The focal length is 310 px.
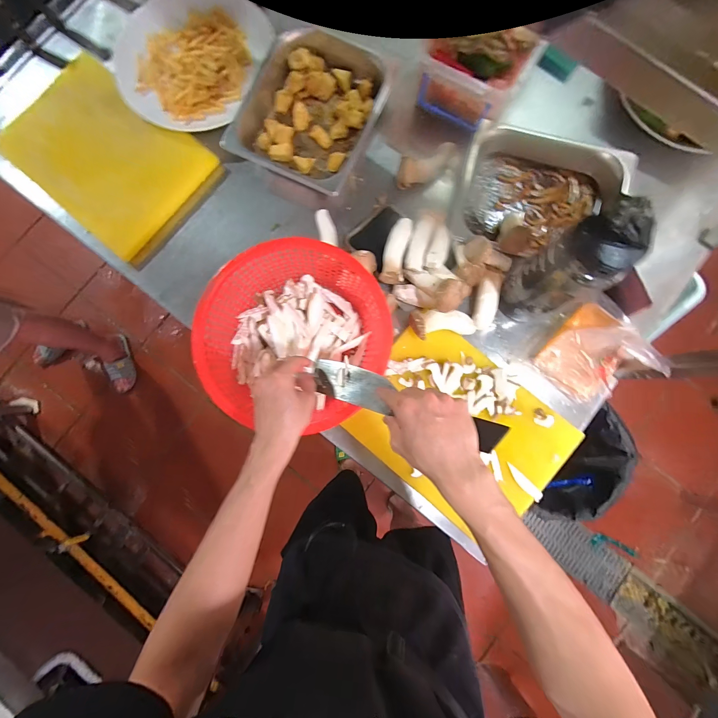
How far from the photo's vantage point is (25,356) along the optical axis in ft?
4.489

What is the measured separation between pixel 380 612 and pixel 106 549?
140.8 centimetres

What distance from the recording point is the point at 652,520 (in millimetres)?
1536

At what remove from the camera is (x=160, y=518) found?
1371 millimetres

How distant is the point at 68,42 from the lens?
746 millimetres

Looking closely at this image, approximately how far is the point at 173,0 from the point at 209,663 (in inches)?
47.88

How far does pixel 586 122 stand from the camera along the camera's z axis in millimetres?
717

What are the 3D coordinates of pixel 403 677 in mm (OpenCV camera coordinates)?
(48, 337, 332)

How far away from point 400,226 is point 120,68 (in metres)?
0.708

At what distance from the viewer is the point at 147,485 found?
139.7 cm

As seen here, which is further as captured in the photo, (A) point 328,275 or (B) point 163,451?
(B) point 163,451

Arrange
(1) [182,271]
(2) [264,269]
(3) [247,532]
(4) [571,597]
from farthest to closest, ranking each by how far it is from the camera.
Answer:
1. (1) [182,271]
2. (2) [264,269]
3. (3) [247,532]
4. (4) [571,597]

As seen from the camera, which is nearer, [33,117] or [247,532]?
[247,532]

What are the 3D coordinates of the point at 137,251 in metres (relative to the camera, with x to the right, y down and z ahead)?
(-0.487, -0.237, 0.689)

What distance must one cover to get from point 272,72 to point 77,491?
164.5 cm

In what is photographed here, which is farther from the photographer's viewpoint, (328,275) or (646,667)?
(646,667)

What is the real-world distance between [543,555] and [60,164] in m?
1.052

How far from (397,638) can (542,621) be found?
22.7cm

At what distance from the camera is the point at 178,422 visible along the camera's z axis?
4.875 feet

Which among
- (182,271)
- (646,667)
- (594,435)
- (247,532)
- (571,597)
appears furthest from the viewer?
(646,667)

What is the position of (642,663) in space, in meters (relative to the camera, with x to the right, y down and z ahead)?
(1.164, 1.248, 1.287)

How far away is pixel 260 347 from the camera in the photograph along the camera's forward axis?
62.0 cm

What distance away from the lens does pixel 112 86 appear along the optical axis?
72.3cm
